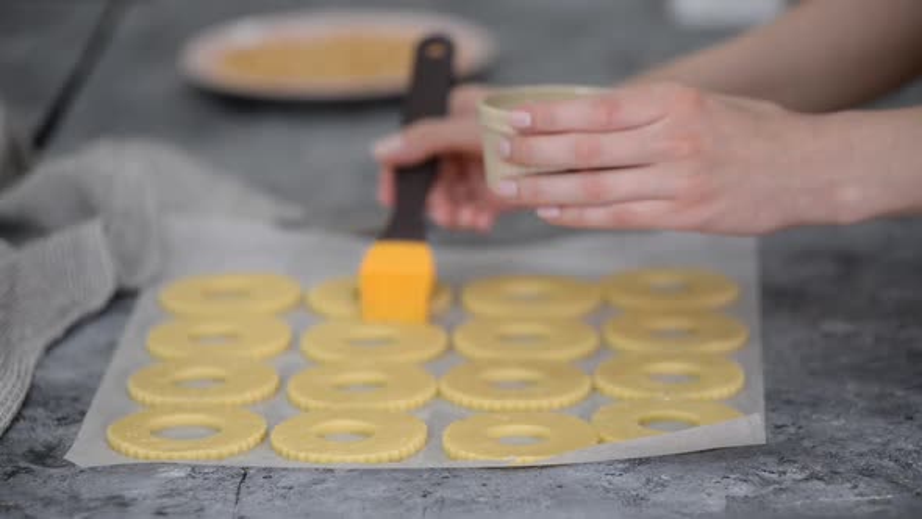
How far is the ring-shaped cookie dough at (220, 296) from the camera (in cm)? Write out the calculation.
Endpoints: (159, 294), (301, 292)
Actual size ~ 7.5 cm
Apparent size = sqrt((301 - 159)**2 + (294 - 292)**2) = 142 px
Focal length ~ 2120 px
Distance = focal length * actual size / apparent size = 2120 * 7.5 / 142 = 112.0 cm
